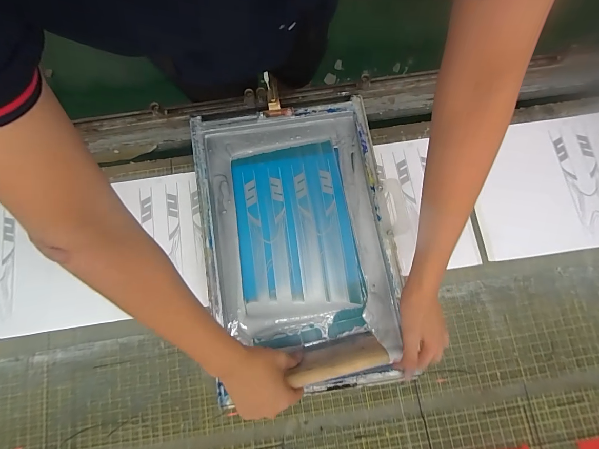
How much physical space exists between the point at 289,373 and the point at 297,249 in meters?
0.249

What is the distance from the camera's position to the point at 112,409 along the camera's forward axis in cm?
59.1

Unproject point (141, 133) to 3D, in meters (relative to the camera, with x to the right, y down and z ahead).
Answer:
(-0.383, -0.222, 0.715)

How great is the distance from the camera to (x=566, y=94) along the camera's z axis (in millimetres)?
735

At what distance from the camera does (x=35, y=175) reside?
22.4 cm

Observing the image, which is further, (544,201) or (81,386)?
(544,201)

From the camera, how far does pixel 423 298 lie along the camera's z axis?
0.443m

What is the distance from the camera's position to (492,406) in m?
0.591

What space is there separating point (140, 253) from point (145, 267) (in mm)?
16

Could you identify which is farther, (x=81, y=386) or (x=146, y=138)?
(x=146, y=138)

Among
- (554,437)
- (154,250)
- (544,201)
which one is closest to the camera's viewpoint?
(154,250)

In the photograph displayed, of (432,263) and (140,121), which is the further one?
(140,121)

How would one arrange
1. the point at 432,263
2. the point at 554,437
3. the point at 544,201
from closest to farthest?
the point at 432,263 → the point at 554,437 → the point at 544,201

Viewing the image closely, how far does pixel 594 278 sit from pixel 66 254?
3.061 feet

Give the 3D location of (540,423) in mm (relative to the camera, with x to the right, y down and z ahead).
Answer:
(480, 396, 586)

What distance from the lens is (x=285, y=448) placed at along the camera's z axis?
576 millimetres

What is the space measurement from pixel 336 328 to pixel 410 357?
0.644ft

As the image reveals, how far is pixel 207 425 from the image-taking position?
0.584 metres

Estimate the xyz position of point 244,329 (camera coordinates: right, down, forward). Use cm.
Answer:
(-11.5, 21.9, 61.2)

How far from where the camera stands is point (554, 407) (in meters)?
0.591

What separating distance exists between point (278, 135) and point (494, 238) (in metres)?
0.541

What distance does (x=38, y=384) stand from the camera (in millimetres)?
600

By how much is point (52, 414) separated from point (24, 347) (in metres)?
0.150
